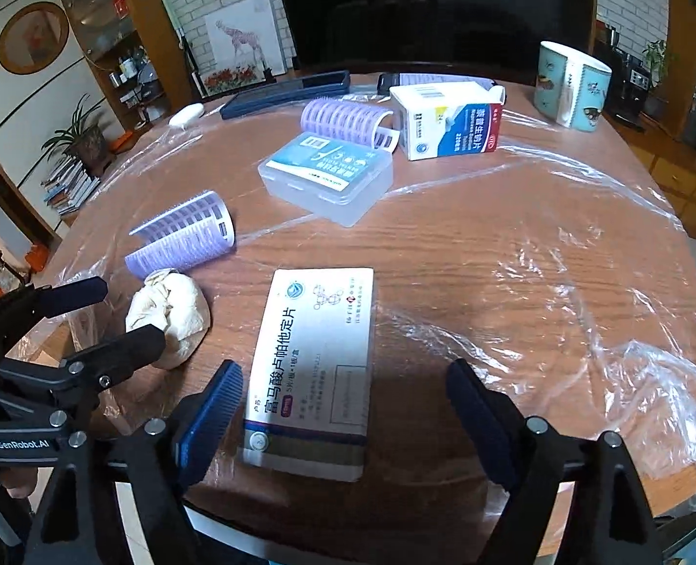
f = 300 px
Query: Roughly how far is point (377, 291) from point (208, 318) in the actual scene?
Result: roughly 9.4 centimetres
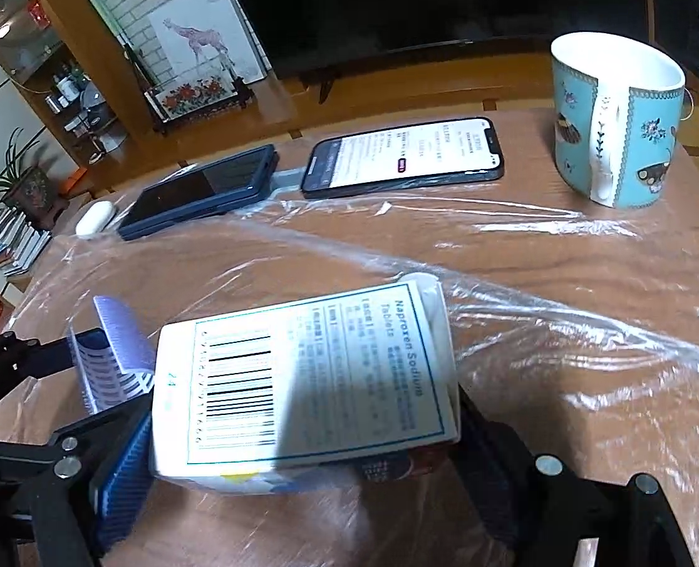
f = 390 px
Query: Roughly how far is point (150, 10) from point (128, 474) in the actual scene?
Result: roughly 185.1 centimetres
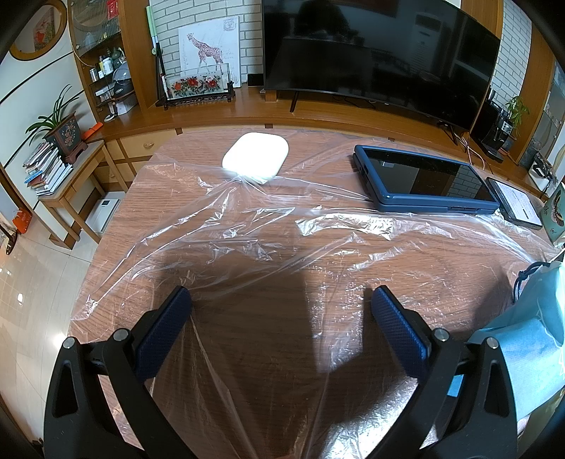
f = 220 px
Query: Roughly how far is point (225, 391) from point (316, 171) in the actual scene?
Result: roughly 16.0 centimetres
